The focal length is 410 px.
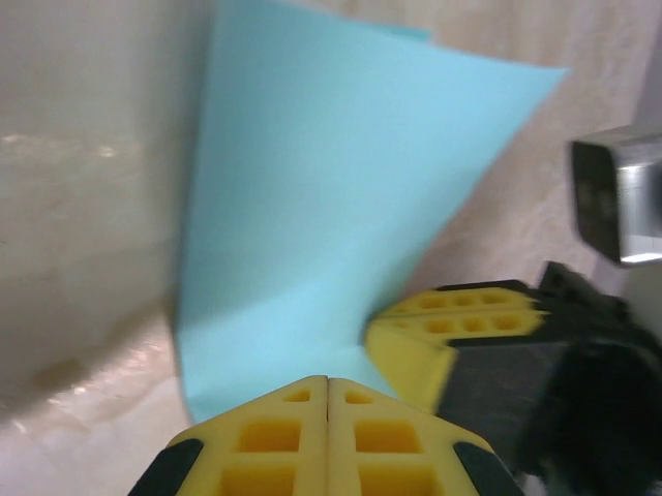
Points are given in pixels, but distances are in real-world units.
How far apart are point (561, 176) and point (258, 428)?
1.086 ft

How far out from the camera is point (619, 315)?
0.151 m

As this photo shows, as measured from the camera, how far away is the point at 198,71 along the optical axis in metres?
0.091

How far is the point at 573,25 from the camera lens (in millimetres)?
257

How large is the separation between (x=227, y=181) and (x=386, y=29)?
0.077m

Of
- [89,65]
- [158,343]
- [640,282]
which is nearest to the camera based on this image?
[89,65]

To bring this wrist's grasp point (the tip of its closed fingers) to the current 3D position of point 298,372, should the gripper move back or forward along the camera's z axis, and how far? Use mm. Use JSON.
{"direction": "forward", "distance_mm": 49}

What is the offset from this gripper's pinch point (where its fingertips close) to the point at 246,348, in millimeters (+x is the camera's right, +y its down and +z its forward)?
(-24, -5, 28)

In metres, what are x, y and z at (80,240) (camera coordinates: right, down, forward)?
(-0.050, -0.002, 0.082)

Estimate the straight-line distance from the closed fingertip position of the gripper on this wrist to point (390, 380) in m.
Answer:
0.067

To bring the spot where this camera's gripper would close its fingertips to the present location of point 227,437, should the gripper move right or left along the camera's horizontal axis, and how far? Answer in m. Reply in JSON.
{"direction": "left", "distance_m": 0.016}

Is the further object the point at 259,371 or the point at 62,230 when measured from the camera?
the point at 259,371

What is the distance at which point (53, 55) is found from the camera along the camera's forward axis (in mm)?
72

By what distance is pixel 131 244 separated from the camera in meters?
0.090

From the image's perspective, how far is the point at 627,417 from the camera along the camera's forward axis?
0.127 m

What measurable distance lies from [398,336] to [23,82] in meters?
0.127

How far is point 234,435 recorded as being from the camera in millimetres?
66

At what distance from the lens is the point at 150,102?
85 mm

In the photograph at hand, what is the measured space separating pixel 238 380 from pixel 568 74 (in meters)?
0.290

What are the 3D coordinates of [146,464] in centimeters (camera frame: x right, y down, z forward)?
(-4.7, 5.7, 10.7)

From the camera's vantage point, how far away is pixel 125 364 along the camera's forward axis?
0.096 meters

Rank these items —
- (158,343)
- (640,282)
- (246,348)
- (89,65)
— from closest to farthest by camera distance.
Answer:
(89,65) → (158,343) → (246,348) → (640,282)

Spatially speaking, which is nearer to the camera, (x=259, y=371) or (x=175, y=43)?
(x=175, y=43)

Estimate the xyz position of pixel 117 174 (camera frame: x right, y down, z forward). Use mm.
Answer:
(-43, -16, 84)

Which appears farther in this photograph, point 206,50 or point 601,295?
point 601,295

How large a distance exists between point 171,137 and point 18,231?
0.115 ft

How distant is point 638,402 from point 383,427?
4.13 inches
